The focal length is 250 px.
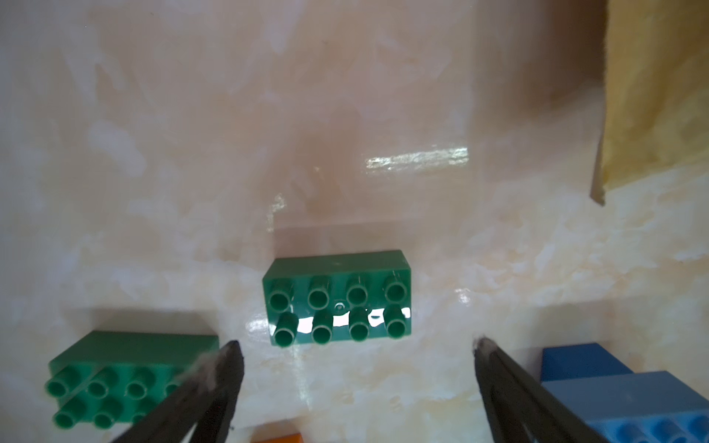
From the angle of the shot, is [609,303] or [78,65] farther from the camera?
[609,303]

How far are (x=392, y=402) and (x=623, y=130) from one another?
157 millimetres

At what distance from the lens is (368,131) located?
0.114m

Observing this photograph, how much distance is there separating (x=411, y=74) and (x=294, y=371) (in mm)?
155

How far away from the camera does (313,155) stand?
0.115 m

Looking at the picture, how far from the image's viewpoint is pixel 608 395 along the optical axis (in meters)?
0.113

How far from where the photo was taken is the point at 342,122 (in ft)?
0.370

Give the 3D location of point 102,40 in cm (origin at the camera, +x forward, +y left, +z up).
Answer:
(10.2, 10.4, 6.7)

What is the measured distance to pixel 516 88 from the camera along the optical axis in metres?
0.113

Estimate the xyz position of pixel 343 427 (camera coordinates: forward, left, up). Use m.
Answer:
(0.149, 0.006, -0.118)

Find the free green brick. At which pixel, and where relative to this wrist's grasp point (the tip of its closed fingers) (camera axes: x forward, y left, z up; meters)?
(126, 368), offset (0.016, 0.103, -0.013)

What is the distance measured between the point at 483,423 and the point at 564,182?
0.140 meters

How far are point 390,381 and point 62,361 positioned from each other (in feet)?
0.516

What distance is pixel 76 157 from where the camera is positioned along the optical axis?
0.111 meters

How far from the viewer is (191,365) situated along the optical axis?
0.114 meters

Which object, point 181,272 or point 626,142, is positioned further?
point 181,272

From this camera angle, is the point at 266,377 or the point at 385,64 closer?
the point at 385,64

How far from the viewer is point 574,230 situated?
0.423 feet
